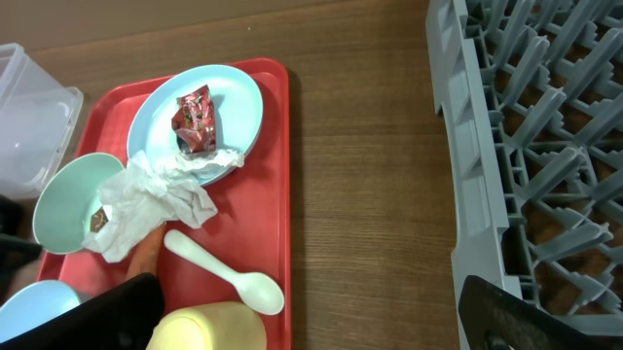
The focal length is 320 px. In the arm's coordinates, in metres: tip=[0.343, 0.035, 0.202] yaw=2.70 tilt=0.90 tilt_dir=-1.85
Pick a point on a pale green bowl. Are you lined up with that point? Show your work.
Pale green bowl: pixel (68, 204)
Going straight down, the gripper lands at: (354, 315)
Offset right in the picture ≈ -0.335 m
Offset up in the picture ≈ 0.119 m
Picture right, in the arm's axes = (cos(yaw), sin(yaw)) = (cos(2.70), sin(2.70)) = (-0.904, 0.427)
Picture up, in the arm's axes = (-sin(yaw), cos(yaw)) = (-0.427, -0.904)
Move = offset right × picture right + offset up × picture up = -0.335 × (-0.904, 0.427) + 0.119 × (-0.427, -0.904) = (0.252, -0.251) m
New position = tip + move = (0.343, 0.035) + (0.252, -0.251) = (0.595, -0.216) m
Distance to move = √(0.252² + (-0.251)²) = 0.356 m
Lined up (within 0.02 m)? 0.356 ≥ 0.02, so no
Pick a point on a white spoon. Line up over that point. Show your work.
White spoon: pixel (260, 293)
Going straight down, the gripper lands at: (354, 315)
Offset right in the picture ≈ -0.086 m
Offset up in the picture ≈ 0.018 m
Picture right, in the arm's axes = (cos(yaw), sin(yaw)) = (cos(2.70), sin(2.70)) = (-0.904, 0.427)
Picture up, in the arm's axes = (-sin(yaw), cos(yaw)) = (-0.427, -0.904)
Move = offset right × picture right + offset up × picture up = -0.086 × (-0.904, 0.427) + 0.018 × (-0.427, -0.904) = (0.070, -0.053) m
New position = tip + move = (0.343, 0.035) + (0.070, -0.053) = (0.413, -0.018) m
Distance to move = √(0.070² + (-0.053)²) = 0.088 m
Lined up before the move (within 0.02 m)? 0.088 ≥ 0.02, so no
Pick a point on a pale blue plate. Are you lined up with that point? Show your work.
Pale blue plate: pixel (235, 90)
Going straight down, the gripper lands at: (354, 315)
Offset right in the picture ≈ -0.141 m
Offset up in the picture ≈ 0.268 m
Picture right, in the arm's axes = (cos(yaw), sin(yaw)) = (cos(2.70), sin(2.70)) = (-0.904, 0.427)
Picture up, in the arm's axes = (-sin(yaw), cos(yaw)) = (-0.427, -0.904)
Move = offset right × picture right + offset up × picture up = -0.141 × (-0.904, 0.427) + 0.268 × (-0.427, -0.904) = (0.013, -0.302) m
New position = tip + move = (0.343, 0.035) + (0.013, -0.302) = (0.356, -0.267) m
Distance to move = √(0.013² + (-0.302)²) = 0.302 m
Lined up (within 0.02 m)? 0.302 ≥ 0.02, so no
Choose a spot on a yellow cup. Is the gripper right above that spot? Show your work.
Yellow cup: pixel (221, 326)
Going straight down, the gripper lands at: (354, 315)
Offset right in the picture ≈ -0.096 m
Offset up in the picture ≈ -0.010 m
Picture right, in the arm's axes = (cos(yaw), sin(yaw)) = (cos(2.70), sin(2.70)) = (-0.904, 0.427)
Picture up, in the arm's axes = (-sin(yaw), cos(yaw)) = (-0.427, -0.904)
Move = offset right × picture right + offset up × picture up = -0.096 × (-0.904, 0.427) + (-0.010) × (-0.427, -0.904) = (0.091, -0.032) m
New position = tip + move = (0.343, 0.035) + (0.091, -0.032) = (0.434, 0.003) m
Distance to move = √(0.091² + (-0.032)²) = 0.096 m
Lined up (within 0.02 m)? 0.096 ≥ 0.02, so no
